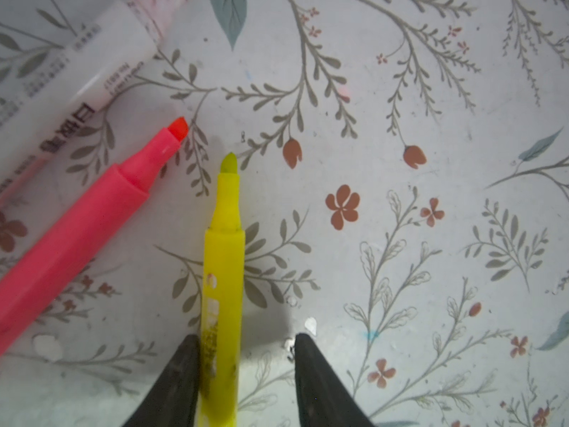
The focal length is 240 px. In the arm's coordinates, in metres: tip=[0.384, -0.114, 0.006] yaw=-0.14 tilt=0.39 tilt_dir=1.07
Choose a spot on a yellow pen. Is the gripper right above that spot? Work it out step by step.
Yellow pen: at (222, 265)
Where the gripper would land: (246, 337)
Offset right in the image ≈ -0.010 m
Offset up in the image ≈ 0.034 m
Image right, in the arm's axes = (cos(yaw), sin(yaw)) = (cos(-0.14), sin(-0.14)) = (0.990, -0.140)
Image up, in the arm's axes = (-sin(yaw), cos(yaw)) = (0.140, 0.990)
Move = offset right * image right + offset up * image up = -0.010 * (0.990, -0.140) + 0.034 * (0.140, 0.990) = (-0.005, 0.035) m
Goal = tip + move = (0.384, -0.114) + (-0.005, 0.035) = (0.379, -0.079) m
Distance to move = sqrt((-0.005)^2 + 0.035^2) = 0.035 m
Lined up (within 0.02 m)? 0.035 >= 0.02, so no
